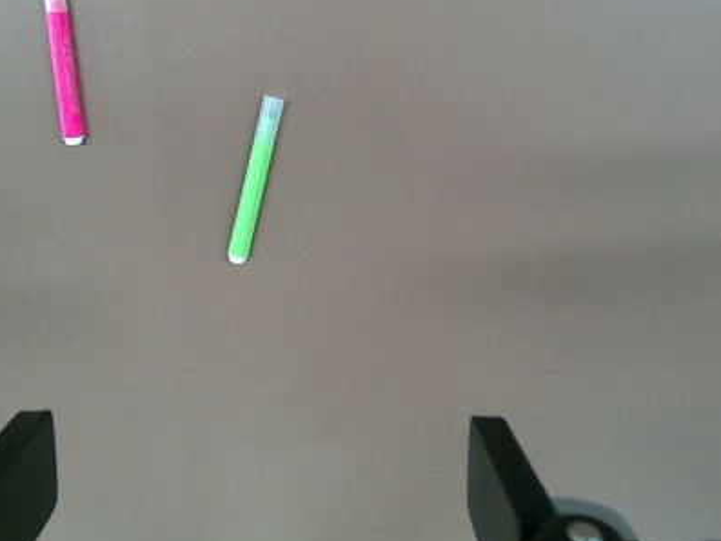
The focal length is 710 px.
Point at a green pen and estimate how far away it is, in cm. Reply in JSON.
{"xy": [273, 106], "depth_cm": 52.5}
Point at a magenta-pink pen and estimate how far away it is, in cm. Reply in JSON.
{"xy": [68, 93], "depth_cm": 51.9}
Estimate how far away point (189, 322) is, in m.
0.569
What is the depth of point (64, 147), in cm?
53.8
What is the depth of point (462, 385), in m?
0.581
